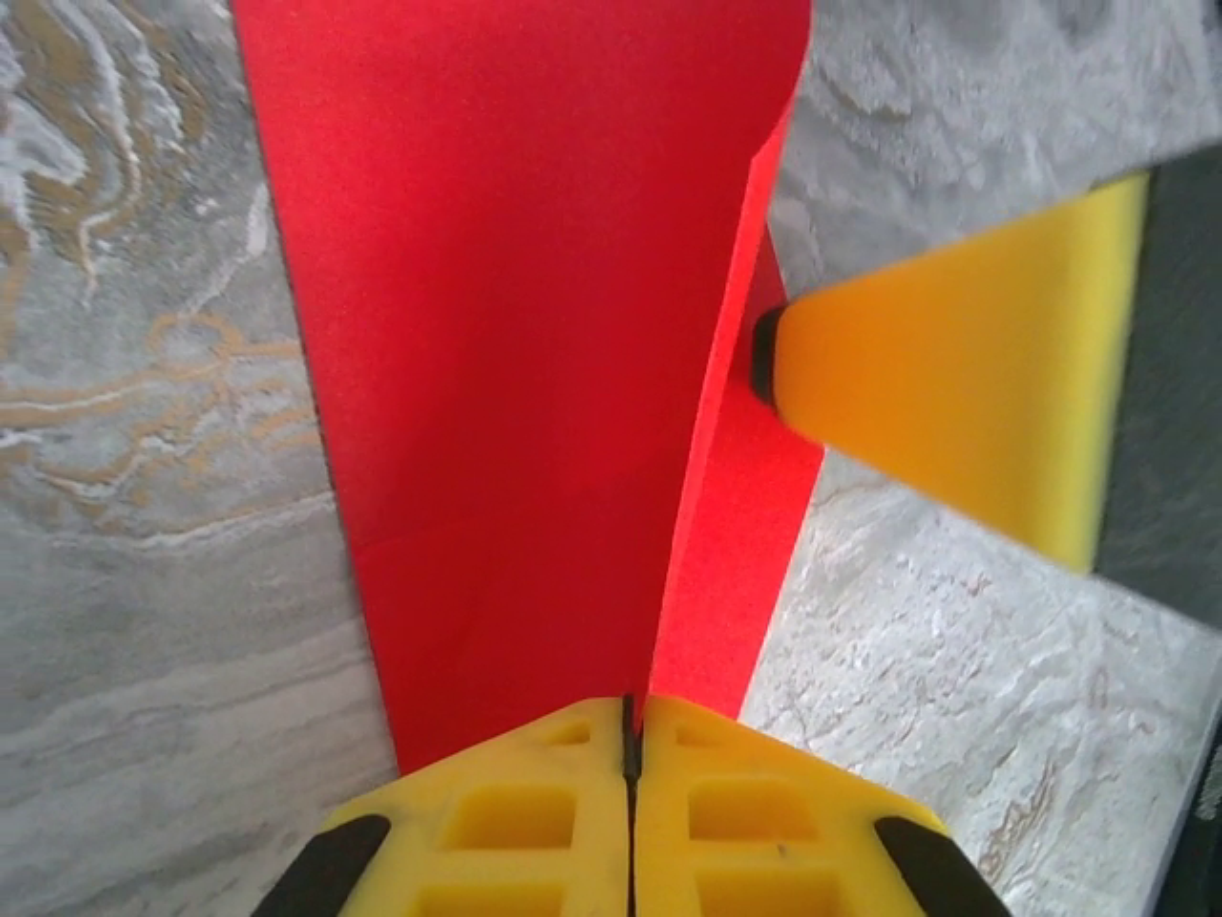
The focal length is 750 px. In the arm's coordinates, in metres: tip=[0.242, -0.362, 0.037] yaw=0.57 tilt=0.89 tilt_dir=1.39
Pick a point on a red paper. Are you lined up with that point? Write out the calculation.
Red paper: at (516, 195)
Going straight down, the gripper lands at: (543, 719)
Offset right in the image ≈ -0.009 m
Offset up in the image ≈ 0.077 m
Image right, in the arm's axes = (cos(yaw), sin(yaw)) = (cos(0.57), sin(0.57)) = (0.842, 0.540)
Image up, in the arm's axes = (-sin(yaw), cos(yaw)) = (-0.540, 0.842)
Move = offset right × image right + offset up × image up = -0.009 × (0.842, 0.540) + 0.077 × (-0.540, 0.842) = (-0.049, 0.060) m
New position = tip + move = (0.242, -0.362) + (-0.049, 0.060) = (0.193, -0.302) m
Distance to move = √((-0.049)² + 0.060²) = 0.077 m
Lined up (within 0.02 m)? 0.077 ≥ 0.02, so no
